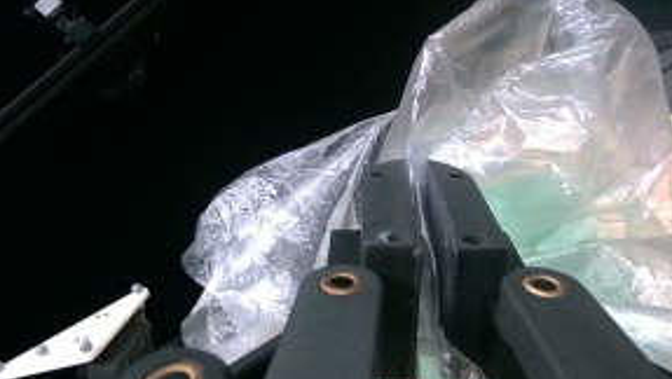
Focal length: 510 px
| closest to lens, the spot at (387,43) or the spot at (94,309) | the spot at (94,309) |
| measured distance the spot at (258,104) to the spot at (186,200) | 26.2cm |
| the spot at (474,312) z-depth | 8.2cm |
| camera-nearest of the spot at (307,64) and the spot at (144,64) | the spot at (144,64) |
